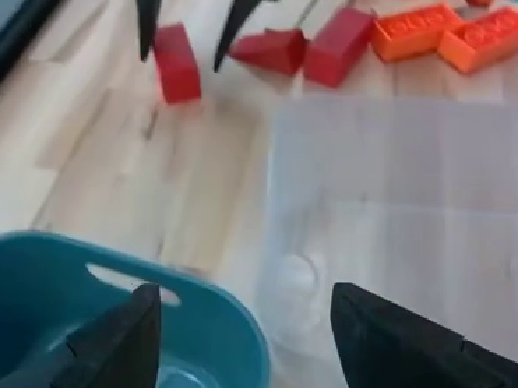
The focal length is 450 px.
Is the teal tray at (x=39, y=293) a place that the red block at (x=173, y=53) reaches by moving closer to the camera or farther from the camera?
closer

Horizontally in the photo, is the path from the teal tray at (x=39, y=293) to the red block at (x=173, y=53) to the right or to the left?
right

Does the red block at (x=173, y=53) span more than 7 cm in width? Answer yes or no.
no

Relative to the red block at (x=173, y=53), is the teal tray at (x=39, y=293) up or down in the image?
down

